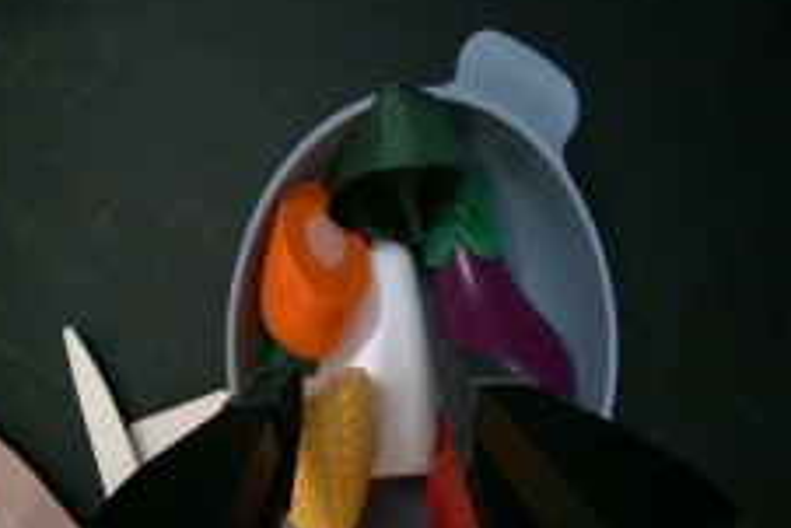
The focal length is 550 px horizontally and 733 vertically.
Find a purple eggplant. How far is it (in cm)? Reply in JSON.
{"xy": [477, 302], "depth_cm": 18.3}
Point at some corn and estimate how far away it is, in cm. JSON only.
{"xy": [337, 428], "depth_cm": 15.5}
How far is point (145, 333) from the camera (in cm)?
22.4
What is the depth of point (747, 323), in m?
0.207
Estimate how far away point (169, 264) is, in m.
0.224
